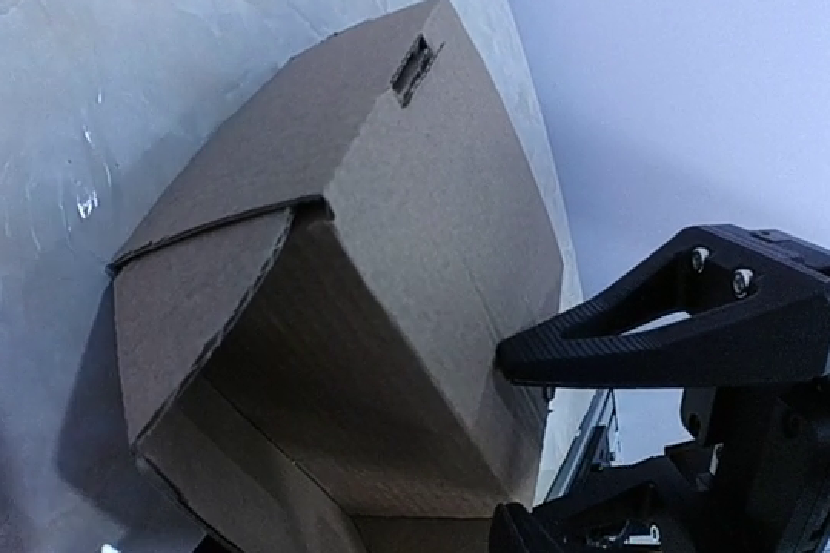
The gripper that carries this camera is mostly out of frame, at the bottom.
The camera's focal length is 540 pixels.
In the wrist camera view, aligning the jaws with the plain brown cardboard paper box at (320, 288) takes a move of 1 cm to the left and 4 cm up.
